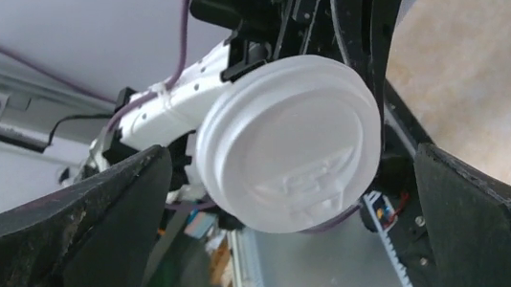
<question>Still short of the white lid @ column 287, row 134 after the jaws advance 2 in straight ahead?</question>
<answer>no</answer>
<question>Determine the left-right offset of the white lid @ column 287, row 134 from the fingertips. [inches]</question>
<answer>Roughly 0.1 in left for the white lid @ column 287, row 134.</answer>
